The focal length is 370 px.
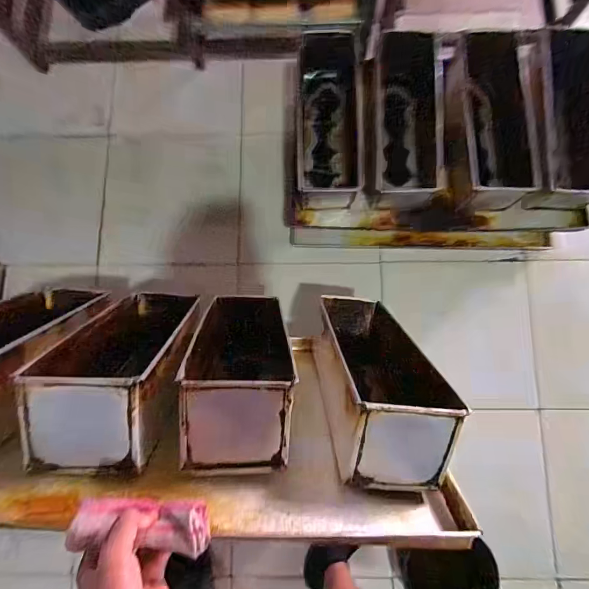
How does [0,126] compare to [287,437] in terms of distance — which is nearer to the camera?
[287,437]

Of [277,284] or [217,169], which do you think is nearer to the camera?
[277,284]

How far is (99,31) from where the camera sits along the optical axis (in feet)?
4.12

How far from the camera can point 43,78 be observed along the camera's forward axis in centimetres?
116.0

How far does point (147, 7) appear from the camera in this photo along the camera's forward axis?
125.3 centimetres

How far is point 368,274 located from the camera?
3.393 ft

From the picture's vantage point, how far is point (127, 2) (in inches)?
49.45

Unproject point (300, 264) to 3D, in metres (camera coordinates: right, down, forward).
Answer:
(0.017, -0.083, 1.032)

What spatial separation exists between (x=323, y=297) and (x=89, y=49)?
3.982ft

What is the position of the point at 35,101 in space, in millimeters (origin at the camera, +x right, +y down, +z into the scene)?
(-824, -616, 1182)

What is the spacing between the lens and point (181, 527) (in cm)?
36.0

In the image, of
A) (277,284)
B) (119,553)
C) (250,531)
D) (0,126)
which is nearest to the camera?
(119,553)

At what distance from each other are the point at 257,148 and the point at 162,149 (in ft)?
1.10

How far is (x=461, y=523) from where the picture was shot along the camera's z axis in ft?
1.45

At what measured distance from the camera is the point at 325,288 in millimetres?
1051

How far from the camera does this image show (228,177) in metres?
1.30

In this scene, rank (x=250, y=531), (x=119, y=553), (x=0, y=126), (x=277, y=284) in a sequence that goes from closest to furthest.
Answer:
(x=119, y=553) → (x=250, y=531) → (x=277, y=284) → (x=0, y=126)

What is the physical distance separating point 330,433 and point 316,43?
88.5 cm

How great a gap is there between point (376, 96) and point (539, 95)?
0.36m

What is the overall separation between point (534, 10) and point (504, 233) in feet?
2.18

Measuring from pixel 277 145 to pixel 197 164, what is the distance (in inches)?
11.95

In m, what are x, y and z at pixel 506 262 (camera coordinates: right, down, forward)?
(0.583, -0.089, 1.012)

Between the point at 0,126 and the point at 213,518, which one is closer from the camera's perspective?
the point at 213,518
